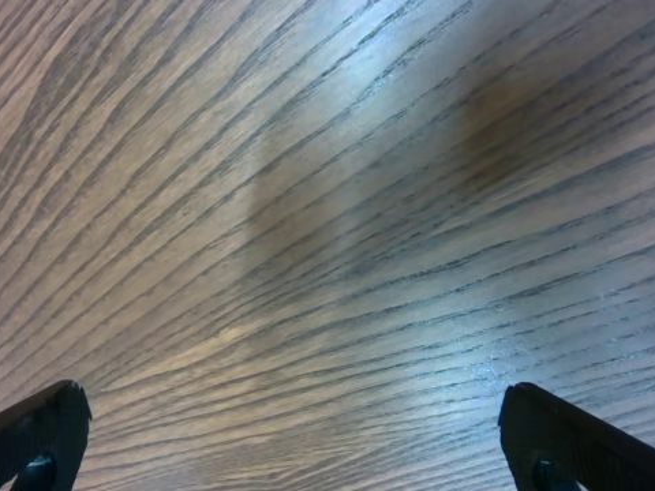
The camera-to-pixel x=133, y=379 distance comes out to 20 cm.
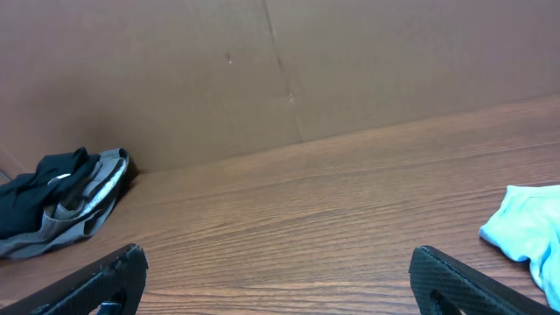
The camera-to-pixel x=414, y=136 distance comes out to 53 cm.
